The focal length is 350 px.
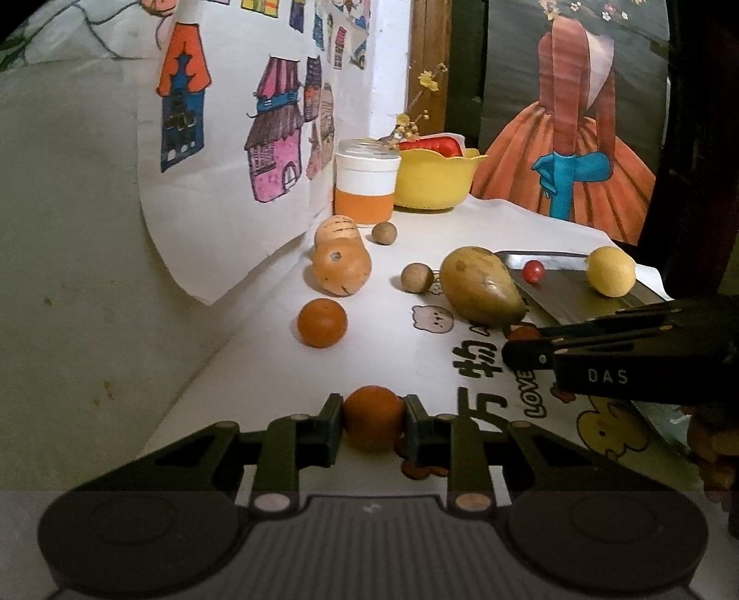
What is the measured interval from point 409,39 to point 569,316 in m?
0.595

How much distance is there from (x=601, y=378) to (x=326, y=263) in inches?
8.07

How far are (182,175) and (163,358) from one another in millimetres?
97

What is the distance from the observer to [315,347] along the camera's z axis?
217 millimetres

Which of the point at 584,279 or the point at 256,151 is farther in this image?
the point at 584,279

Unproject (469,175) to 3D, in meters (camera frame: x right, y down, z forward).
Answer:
(0.150, -0.222, 0.479)

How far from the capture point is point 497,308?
235mm

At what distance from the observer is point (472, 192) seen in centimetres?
86.0

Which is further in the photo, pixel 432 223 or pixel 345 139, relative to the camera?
pixel 432 223

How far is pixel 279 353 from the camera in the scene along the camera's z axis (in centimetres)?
20.9

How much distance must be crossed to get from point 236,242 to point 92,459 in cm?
14.8

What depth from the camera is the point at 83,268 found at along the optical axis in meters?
0.099

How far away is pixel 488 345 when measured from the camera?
0.771 ft

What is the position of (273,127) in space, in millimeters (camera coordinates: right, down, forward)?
(-72, -140, 213)

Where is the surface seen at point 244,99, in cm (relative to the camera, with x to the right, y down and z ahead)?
(-8.1, -14.0, 17.2)

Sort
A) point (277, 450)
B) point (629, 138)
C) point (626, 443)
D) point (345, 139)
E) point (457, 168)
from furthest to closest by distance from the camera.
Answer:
1. point (629, 138)
2. point (457, 168)
3. point (345, 139)
4. point (626, 443)
5. point (277, 450)

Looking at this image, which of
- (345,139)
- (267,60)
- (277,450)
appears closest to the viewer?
(277,450)

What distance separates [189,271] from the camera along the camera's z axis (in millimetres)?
152

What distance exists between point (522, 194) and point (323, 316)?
83.9 cm

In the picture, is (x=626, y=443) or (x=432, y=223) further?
(x=432, y=223)

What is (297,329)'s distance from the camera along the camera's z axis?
0.233m

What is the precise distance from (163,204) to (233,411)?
0.367ft

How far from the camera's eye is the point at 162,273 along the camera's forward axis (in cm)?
14.8
